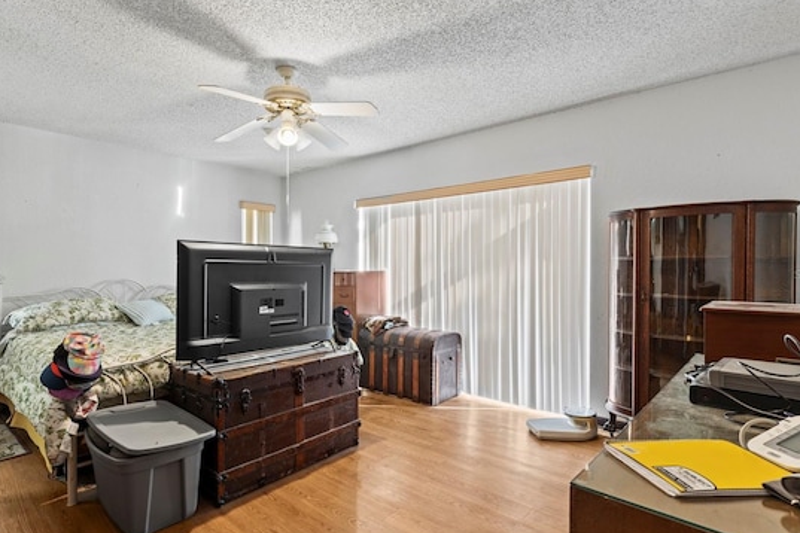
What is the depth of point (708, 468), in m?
0.91
